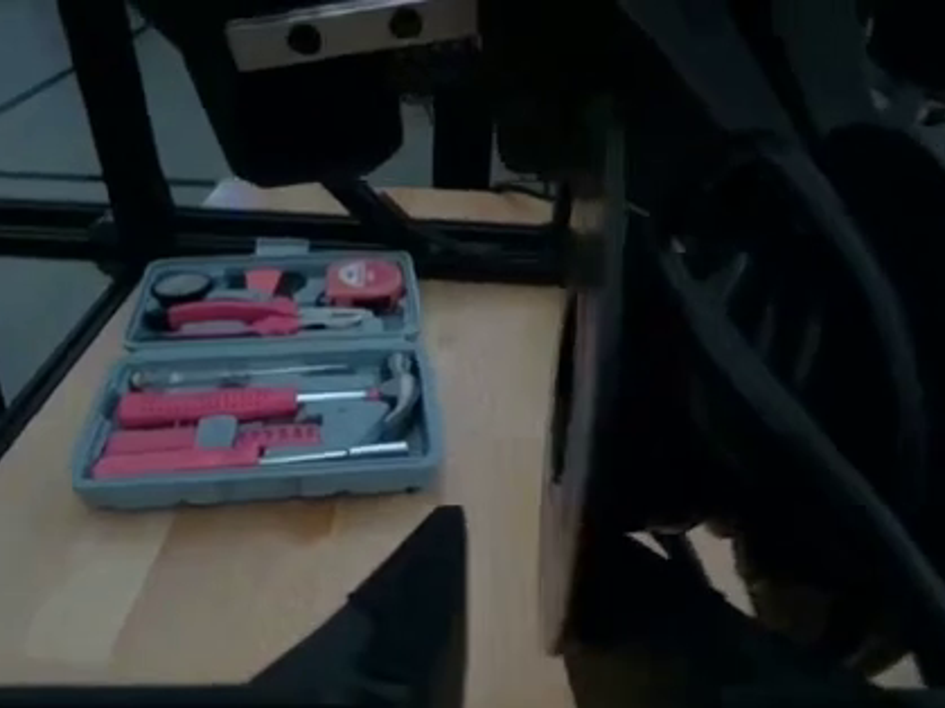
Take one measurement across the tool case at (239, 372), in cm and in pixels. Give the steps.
True size ≈ 20.0 cm
Edge pixels: (107, 382), (426, 360)
Apparent size = √((426 - 107)² + (382 - 360)²) = 320 px
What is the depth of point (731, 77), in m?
0.105
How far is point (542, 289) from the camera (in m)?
0.599
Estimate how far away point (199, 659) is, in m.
0.330
